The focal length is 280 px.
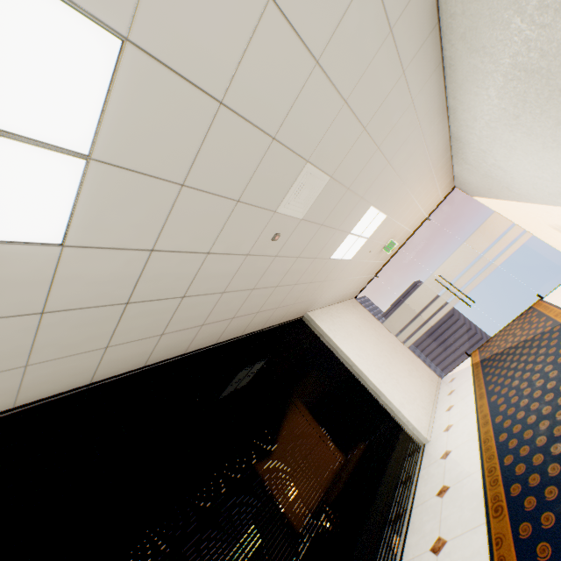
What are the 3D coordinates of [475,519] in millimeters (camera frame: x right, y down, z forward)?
(1751, 2144, 2518)

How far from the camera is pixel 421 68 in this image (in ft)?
8.21

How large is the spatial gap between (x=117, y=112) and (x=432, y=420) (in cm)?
632

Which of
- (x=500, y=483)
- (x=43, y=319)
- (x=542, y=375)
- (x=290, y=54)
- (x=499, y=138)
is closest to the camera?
(x=290, y=54)

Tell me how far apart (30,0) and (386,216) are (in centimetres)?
474

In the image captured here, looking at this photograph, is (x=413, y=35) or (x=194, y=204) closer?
(x=194, y=204)

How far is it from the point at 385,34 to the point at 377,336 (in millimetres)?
6182

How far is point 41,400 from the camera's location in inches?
86.3

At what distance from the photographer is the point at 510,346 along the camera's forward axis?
5219mm

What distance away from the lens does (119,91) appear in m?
1.17

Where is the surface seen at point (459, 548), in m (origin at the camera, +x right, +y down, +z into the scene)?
(1.53, 2.29, 2.39)

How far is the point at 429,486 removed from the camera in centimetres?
356

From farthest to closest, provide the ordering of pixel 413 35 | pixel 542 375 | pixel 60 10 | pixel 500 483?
pixel 542 375 > pixel 500 483 > pixel 413 35 > pixel 60 10

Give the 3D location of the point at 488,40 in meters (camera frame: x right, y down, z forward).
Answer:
(1.54, -1.78, 2.08)

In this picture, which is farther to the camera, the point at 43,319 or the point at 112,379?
the point at 112,379

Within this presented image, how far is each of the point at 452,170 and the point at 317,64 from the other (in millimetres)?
5204

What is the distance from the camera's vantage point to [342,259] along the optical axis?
490cm

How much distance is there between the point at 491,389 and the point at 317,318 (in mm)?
3055

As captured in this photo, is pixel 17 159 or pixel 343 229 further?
pixel 343 229

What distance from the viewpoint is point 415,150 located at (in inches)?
146

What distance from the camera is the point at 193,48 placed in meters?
1.24

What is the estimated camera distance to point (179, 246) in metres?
2.03

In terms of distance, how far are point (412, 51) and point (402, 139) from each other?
106 cm
